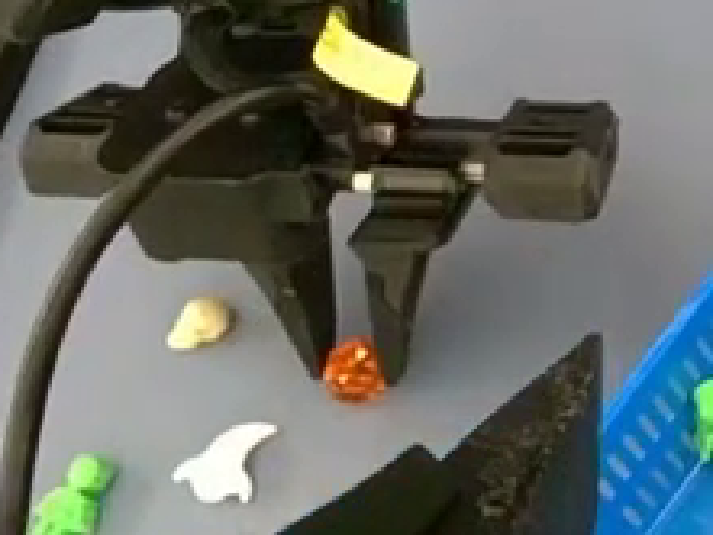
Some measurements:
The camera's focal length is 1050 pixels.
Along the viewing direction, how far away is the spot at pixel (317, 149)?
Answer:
The camera sees the spot at pixel (317, 149) at a depth of 28.8 centimeters.
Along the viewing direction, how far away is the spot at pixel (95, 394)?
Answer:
The camera sees the spot at pixel (95, 394) at a depth of 43.7 centimeters.
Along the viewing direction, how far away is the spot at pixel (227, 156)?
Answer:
The camera sees the spot at pixel (227, 156) at a depth of 29.1 centimeters.
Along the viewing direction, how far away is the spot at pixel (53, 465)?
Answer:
The camera sees the spot at pixel (53, 465) at a depth of 43.0 centimeters.
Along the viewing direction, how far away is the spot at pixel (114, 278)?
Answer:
The camera sees the spot at pixel (114, 278) at a depth of 46.1 centimeters.
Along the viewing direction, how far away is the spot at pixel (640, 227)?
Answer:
The camera sees the spot at pixel (640, 227) at a depth of 36.6 centimeters.
